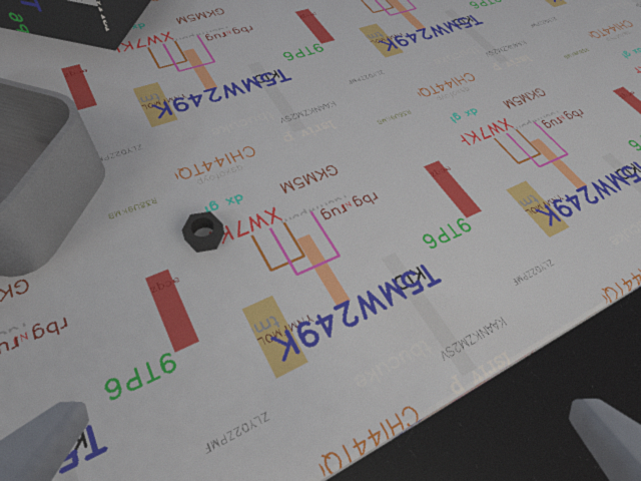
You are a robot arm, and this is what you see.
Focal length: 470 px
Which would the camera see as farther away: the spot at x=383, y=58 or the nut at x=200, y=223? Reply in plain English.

The farther one is the spot at x=383, y=58.

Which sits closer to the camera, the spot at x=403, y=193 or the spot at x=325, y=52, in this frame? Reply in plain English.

The spot at x=403, y=193 is nearer the lens.

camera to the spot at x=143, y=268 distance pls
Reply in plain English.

I'd say 0.208 m.

